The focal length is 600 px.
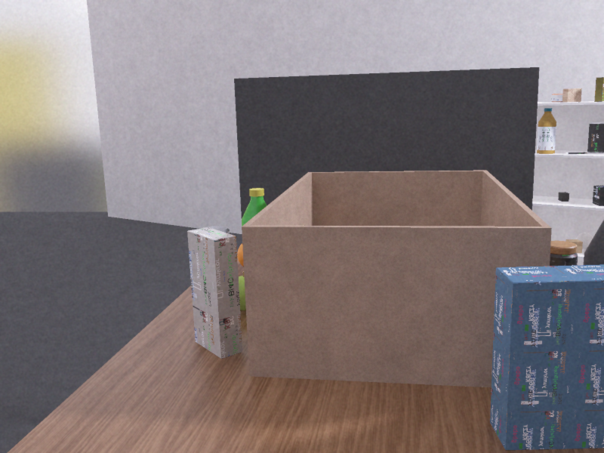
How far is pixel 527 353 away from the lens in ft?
2.094

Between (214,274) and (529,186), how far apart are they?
1.043 m

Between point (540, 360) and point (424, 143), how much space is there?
3.466ft

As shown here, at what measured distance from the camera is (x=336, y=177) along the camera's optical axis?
137.5cm

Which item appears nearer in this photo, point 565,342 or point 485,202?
point 565,342

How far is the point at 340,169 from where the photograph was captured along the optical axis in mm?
1677

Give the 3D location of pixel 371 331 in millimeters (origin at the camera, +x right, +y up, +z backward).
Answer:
(94, -144, -816)

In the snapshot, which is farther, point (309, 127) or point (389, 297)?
point (309, 127)

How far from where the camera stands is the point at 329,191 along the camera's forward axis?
138.5cm

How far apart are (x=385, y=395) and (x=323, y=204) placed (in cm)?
66.4

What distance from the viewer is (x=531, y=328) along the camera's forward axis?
632mm

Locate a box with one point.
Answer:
(215, 291)

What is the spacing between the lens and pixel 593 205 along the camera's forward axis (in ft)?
7.861

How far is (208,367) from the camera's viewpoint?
894mm

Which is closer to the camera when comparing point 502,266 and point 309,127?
point 502,266

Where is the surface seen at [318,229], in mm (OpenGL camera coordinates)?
(23, -5, -798)

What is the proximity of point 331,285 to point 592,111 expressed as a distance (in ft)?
6.899

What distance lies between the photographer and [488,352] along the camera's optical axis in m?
0.796
